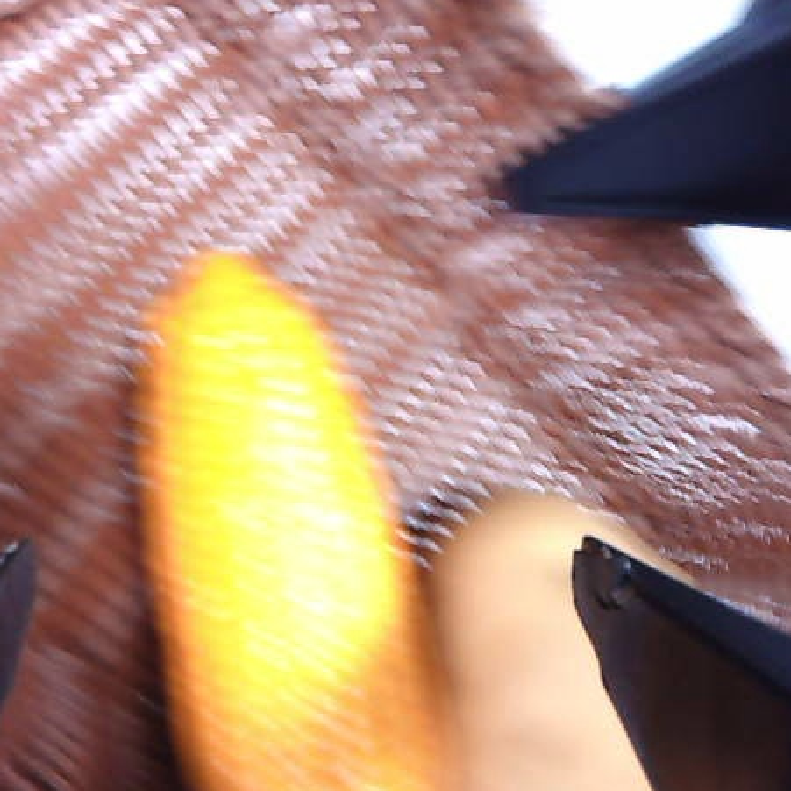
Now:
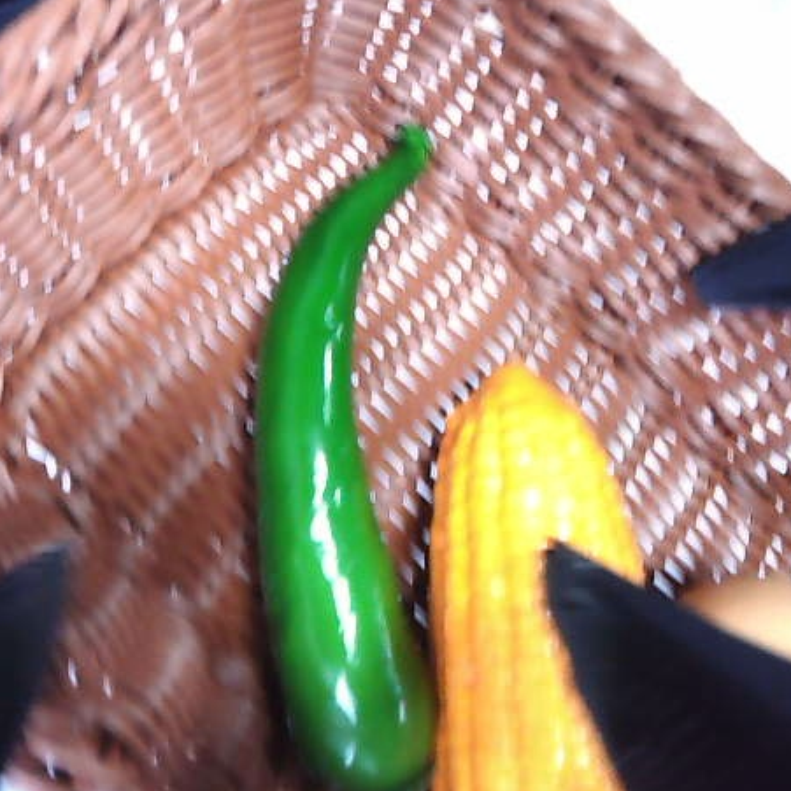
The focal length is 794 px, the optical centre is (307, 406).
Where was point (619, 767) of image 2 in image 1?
on the gripper
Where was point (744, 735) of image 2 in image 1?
on the gripper
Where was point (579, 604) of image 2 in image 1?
on the gripper
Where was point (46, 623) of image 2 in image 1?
on the gripper
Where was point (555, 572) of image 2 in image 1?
on the gripper
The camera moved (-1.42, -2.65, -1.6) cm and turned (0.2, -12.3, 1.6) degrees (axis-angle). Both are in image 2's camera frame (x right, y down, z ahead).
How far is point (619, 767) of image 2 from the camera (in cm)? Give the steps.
Same point in image 1: it moves with the camera, so can't triangulate
Depth ≈ 8.4 cm
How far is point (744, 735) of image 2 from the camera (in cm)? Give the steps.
Same point in image 1: it moves with the camera, so can't triangulate
Depth ≈ 6.5 cm
